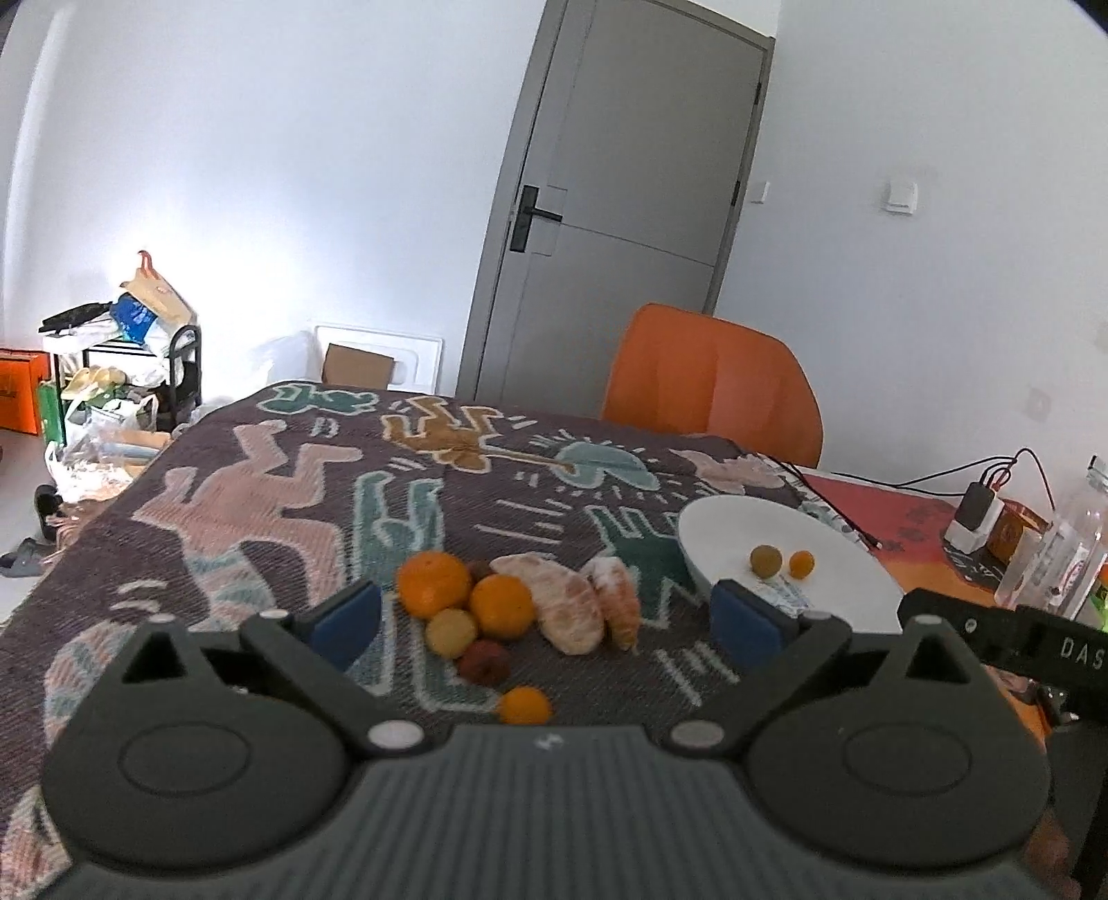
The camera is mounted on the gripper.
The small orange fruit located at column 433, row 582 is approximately 4.0 centimetres in width.
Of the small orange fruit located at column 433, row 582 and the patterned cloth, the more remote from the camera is the patterned cloth.
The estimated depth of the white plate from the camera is 41.2 centimetres.
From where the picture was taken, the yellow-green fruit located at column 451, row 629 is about 25.1 centimetres away.
